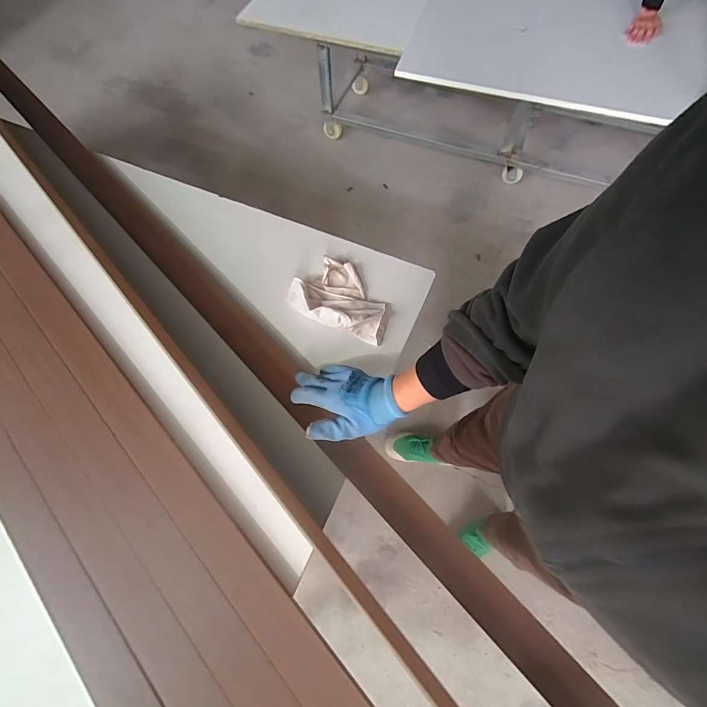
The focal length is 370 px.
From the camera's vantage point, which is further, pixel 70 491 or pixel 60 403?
pixel 60 403

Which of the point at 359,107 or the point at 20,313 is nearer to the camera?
the point at 20,313

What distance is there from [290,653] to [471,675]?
0.959m

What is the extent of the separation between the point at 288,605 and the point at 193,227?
0.718 metres

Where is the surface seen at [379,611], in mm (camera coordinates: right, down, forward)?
(30, 291, 420)

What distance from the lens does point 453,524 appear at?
47.55 inches

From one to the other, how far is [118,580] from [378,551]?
2.987ft

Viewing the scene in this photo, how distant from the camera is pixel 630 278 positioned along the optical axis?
18.6 cm

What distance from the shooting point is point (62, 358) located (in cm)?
64.1

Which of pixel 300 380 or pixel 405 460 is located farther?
pixel 405 460

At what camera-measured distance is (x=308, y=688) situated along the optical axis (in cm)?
44.7

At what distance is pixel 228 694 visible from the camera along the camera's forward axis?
17.67 inches

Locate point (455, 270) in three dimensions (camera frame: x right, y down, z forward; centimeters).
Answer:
(45.7, -37.3, 167.3)

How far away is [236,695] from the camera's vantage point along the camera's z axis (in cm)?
44.7

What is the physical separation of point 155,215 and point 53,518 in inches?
22.45

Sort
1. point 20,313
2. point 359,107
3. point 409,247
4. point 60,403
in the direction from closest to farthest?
point 60,403 < point 20,313 < point 409,247 < point 359,107

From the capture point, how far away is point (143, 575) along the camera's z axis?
50.2cm

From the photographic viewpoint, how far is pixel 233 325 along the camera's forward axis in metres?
0.659

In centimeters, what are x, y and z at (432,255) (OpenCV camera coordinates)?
(36.2, -44.7, 169.9)

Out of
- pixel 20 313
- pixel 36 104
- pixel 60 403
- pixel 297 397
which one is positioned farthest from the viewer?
pixel 36 104

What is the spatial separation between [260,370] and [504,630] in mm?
493

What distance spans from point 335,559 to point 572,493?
0.943 feet

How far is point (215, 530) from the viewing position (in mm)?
533
